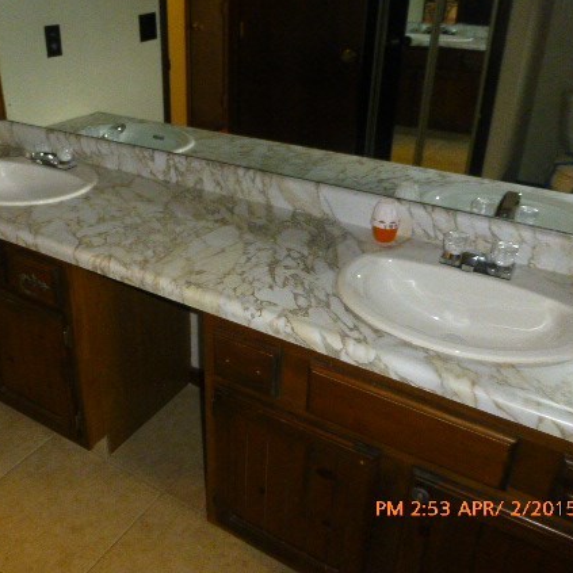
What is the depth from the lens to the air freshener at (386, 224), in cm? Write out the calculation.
Edge pixels: (385, 199), (385, 244)
Physical size across the view: about 11.4 cm
Apparent size = 244 - 199 = 45 px
Focal length: about 600 px
Depth = focal length * physical size / apparent size = 600 * 11.4 / 45 = 152.0 cm
